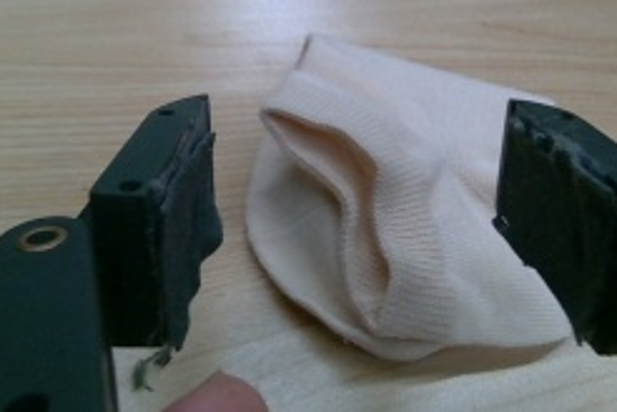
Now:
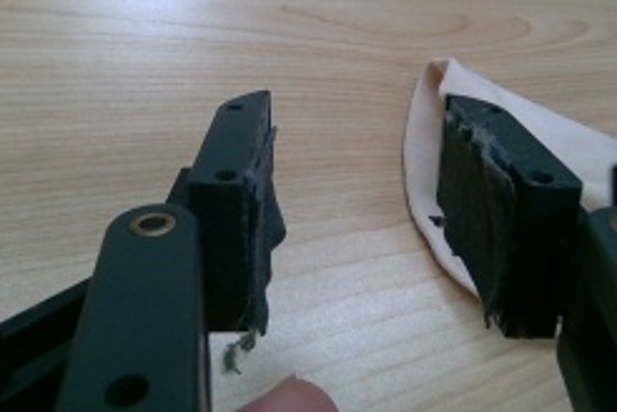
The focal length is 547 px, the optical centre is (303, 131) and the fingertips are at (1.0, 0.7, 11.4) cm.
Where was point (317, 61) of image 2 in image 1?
[524, 74]
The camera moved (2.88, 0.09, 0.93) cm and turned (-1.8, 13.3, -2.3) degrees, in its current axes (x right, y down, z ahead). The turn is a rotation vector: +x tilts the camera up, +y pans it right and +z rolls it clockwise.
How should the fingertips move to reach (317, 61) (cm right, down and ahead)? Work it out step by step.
Same point in image 1: (524, 74)
Lens distortion: small
Corrected for the turn = (524, 74) rotated by (1.8, -13.3, 2.3) degrees = (389, 67)
Parallax in x = 389 - 317 = 72 px
Pixels from centre = 389 - 303 = 86 px
Depth = (focal length * move right - pixels from centre * move ahead) / parallax = (547 * 2.88 - 86 * 0.93) / 72 = (1575.36 - 79.98) / 72 = 1495.38 / 72 = 20.8 cm
Right of the camera = (x - centre x) * depth / focal length = (317 - 303) * 20.8 / 547 = 0.5 cm
Down from the camera = (y - centre y) * depth / focal length = (61 - 131) * 20.8 / 547 = -2.7 cm
Offset = (right, down, depth) - fingertips = (0.5, -2.7, 20.8) - (1.0, 0.7, 11.4) = (-0.5, -3.4, 9.4) cm
Between the fingers? no
